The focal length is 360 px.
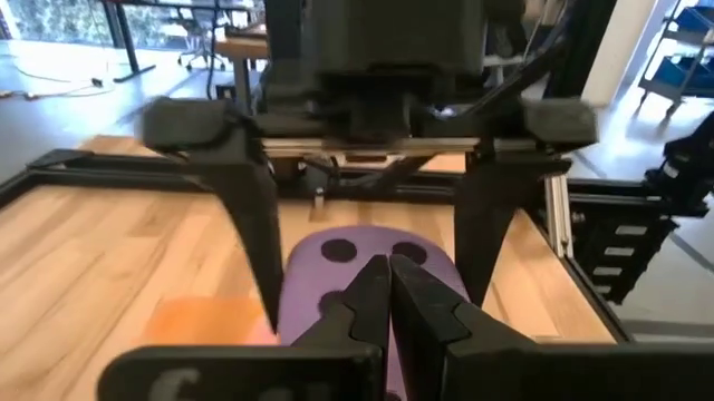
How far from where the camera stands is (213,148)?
0.134 metres

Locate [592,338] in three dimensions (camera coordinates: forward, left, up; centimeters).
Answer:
(35.2, -23.0, -13.2)

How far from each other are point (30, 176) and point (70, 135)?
262.6cm

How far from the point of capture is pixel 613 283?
610 mm

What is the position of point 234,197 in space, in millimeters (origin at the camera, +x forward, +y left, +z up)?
(142, 49, 3)

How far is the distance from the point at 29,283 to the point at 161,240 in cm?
12.6

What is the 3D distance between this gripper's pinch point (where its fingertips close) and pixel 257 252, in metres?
0.065

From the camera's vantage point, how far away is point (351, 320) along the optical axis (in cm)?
6.6

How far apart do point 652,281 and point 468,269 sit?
206.9cm

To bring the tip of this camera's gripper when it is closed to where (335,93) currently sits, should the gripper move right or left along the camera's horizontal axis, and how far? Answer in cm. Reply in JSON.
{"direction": "left", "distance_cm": 1.9}

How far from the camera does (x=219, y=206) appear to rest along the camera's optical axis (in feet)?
1.665

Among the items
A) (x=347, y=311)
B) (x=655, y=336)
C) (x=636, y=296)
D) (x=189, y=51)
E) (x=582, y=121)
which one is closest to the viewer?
(x=347, y=311)

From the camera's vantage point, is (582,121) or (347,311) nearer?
(347,311)

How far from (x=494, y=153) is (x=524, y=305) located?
0.297 m

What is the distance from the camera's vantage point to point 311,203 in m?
0.527

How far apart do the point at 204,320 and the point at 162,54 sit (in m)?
4.721

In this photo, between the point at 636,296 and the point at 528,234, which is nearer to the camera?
the point at 528,234

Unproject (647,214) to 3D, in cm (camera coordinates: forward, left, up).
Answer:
(54.4, -43.9, -1.6)

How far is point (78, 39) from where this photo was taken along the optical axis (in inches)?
159.09

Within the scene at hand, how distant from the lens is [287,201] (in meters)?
0.528

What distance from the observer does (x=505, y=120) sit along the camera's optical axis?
0.149m

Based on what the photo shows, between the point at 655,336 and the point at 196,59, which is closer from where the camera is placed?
the point at 655,336

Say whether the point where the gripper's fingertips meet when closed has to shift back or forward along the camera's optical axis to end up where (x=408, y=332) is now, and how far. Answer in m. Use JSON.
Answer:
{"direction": "back", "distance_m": 0.028}

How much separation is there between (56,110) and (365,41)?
3.815m

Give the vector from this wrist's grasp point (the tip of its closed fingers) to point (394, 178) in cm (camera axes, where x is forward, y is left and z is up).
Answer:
(41.9, -4.1, 5.6)

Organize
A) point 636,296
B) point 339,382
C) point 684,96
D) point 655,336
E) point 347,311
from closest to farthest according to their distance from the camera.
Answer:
point 339,382 < point 347,311 < point 655,336 < point 636,296 < point 684,96

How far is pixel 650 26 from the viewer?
3.565 meters
